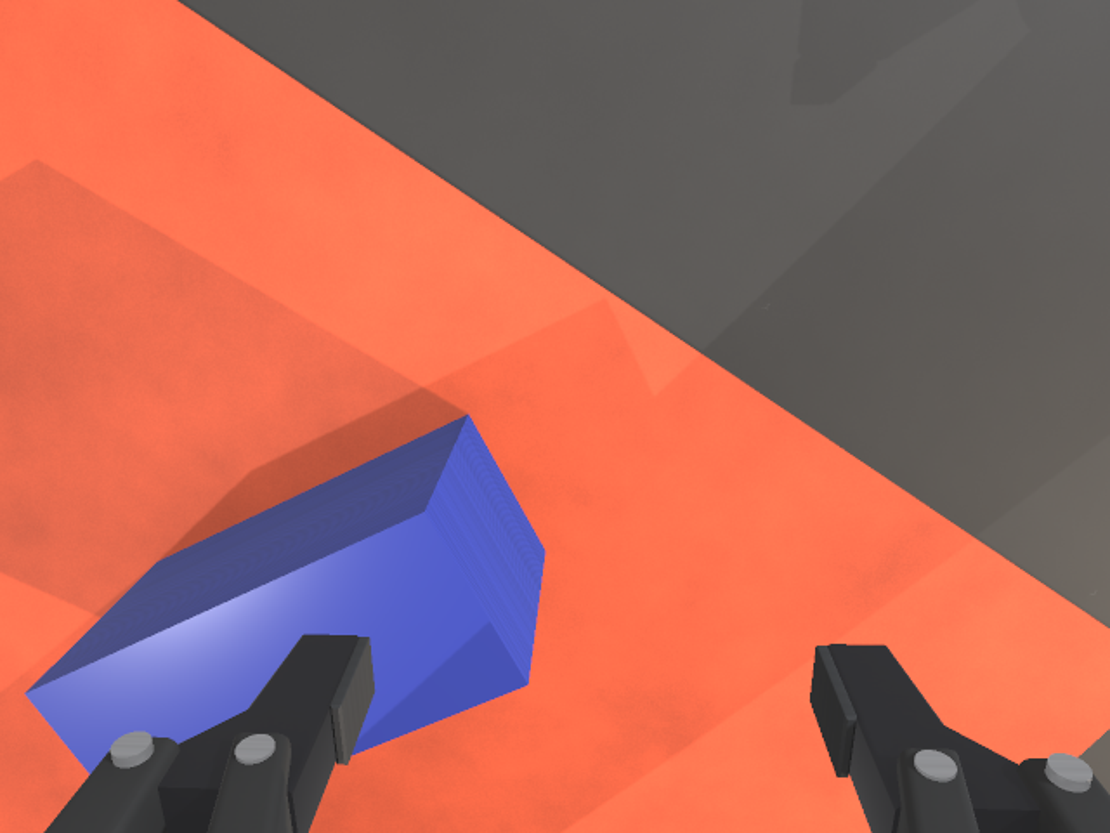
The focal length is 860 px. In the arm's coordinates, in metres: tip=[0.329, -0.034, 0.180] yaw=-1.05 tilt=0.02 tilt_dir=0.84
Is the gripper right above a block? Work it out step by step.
Block: at (321, 566)
Spot straight below the gripper: (596, 377)
Gap right in the image ≈ -0.068 m
Gap up in the image ≈ -0.029 m
Image right, in the arm's axes = (cos(yaw), sin(yaw)) = (cos(-1.05), sin(-1.05)) = (0.498, -0.867)
Image up, in the arm's axes = (-sin(yaw), cos(yaw)) = (0.867, 0.498)
Move = gap right × image right + gap up × image up = -0.068 × (0.498, -0.867) + (-0.029) × (0.867, 0.498) = (-0.059, 0.045) m
Target = tip + move = (0.329, -0.034) + (-0.059, 0.045) = (0.270, 0.011) m
Length of the move = √((-0.059)² + 0.045²) = 0.074 m
Lined up (within 0.02 m)? 0.074 ≥ 0.02, so no
